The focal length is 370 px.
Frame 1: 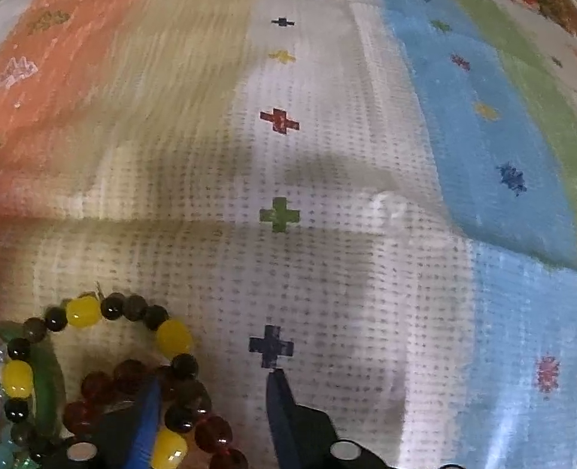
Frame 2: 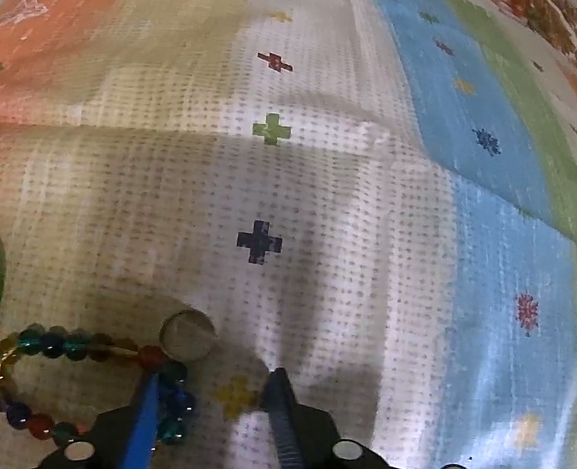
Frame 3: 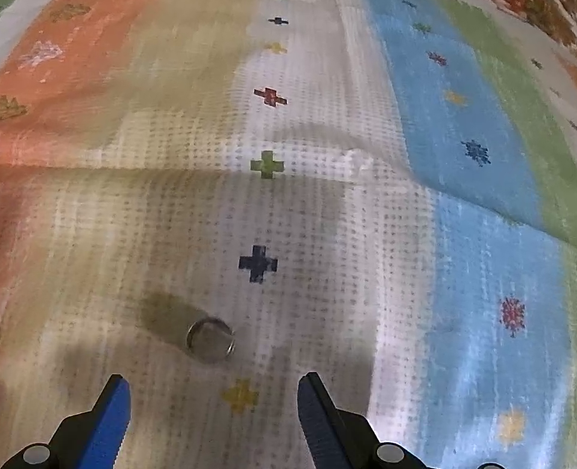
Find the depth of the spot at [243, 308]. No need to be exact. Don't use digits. one hundred fifty millimetres
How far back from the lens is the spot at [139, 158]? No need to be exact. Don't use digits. one hundred eighty-three millimetres
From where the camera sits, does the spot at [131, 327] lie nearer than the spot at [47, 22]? yes
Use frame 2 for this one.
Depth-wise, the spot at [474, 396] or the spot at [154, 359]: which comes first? the spot at [154, 359]
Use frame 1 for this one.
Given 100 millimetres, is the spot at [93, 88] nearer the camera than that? no
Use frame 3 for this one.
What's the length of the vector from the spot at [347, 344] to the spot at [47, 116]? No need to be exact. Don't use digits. two hundred twenty-two millimetres
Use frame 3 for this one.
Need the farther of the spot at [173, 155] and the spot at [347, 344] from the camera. the spot at [173, 155]
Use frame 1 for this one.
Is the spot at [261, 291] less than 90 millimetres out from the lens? no
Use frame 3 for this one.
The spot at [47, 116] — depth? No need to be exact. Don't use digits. one hundred ninety-three millimetres
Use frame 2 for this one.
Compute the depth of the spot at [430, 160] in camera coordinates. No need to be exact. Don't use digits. one hundred sixty-four millimetres
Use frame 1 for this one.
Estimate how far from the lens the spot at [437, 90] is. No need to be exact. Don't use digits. two hundred twenty-two millimetres
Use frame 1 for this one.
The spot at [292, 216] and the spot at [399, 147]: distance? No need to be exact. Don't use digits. seventy-eight millimetres
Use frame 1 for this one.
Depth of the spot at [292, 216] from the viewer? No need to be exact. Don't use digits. one hundred fifty-four millimetres
